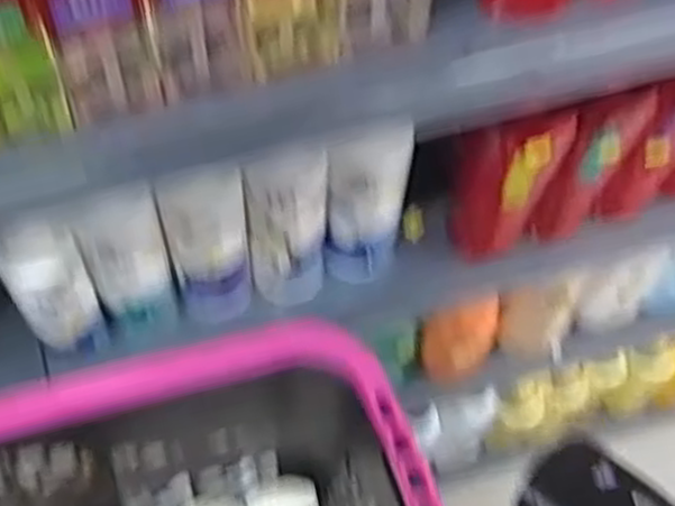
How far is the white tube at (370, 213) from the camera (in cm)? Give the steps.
Edge pixels: (371, 127), (369, 280)
Actual size ~ 14.3 cm
Apparent size = sqrt((371 - 369)**2 + (280 - 127)**2) = 153 px
Focal length ~ 890 px
Depth = focal length * actual size / apparent size = 890 * 14.3 / 153 = 83.2 cm
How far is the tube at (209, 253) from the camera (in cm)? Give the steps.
Edge pixels: (198, 170), (218, 322)
Actual size ~ 14.1 cm
Apparent size = sqrt((218 - 198)**2 + (322 - 170)**2) = 153 px
Depth = focal length * actual size / apparent size = 890 * 14.1 / 153 = 82.0 cm
